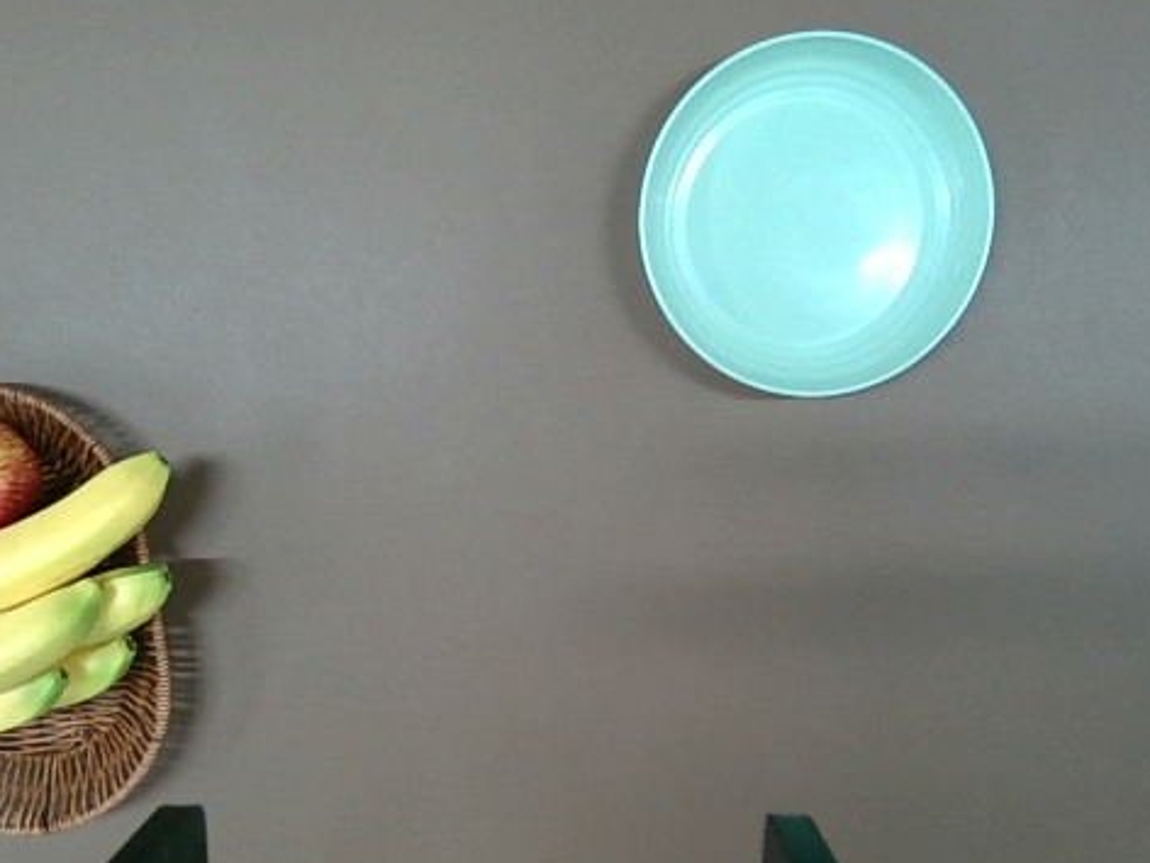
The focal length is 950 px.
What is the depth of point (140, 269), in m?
0.558
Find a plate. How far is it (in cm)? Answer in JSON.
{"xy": [817, 210], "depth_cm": 54.3}
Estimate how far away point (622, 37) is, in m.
0.537
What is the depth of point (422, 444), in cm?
57.1
